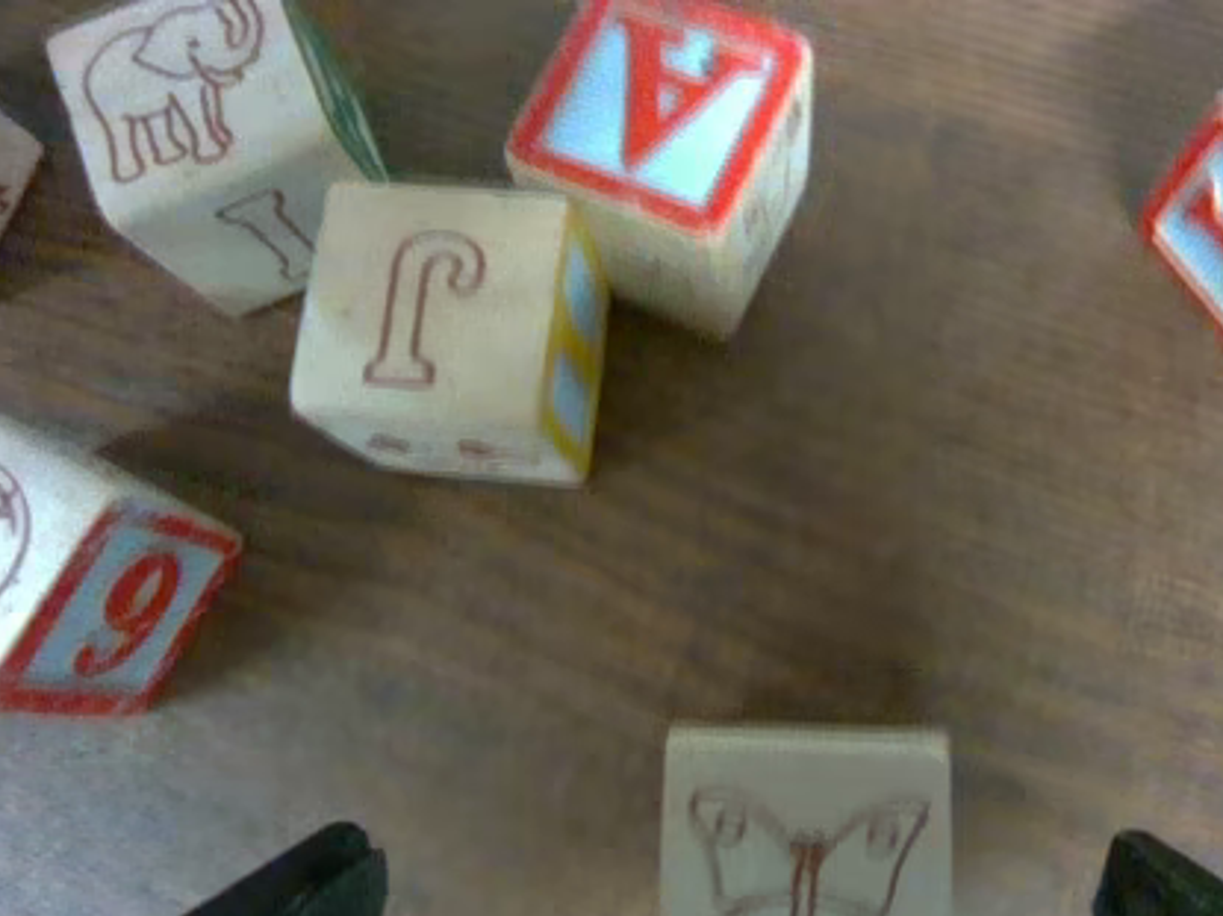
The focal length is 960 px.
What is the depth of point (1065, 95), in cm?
15.2
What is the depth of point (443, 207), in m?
0.117
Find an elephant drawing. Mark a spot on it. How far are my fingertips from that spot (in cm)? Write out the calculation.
Where the fingertips would meet: pixel (732, 877), depth ≈ 9.5 cm
Elephant drawing: pixel (163, 72), depth ≈ 12.3 cm
Ahead = object depth − fingertip depth = 12.3 − 9.5 = 2.8 cm
Right of the fingertips ≈ -7.4 cm
Down from the fingertips ≈ -9.4 cm
Straight-line distance = √(ahead² + right² + down²) = √(2.8² + (-7.4)² + (-9.4)²) = 12.3 cm
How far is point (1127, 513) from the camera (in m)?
0.137
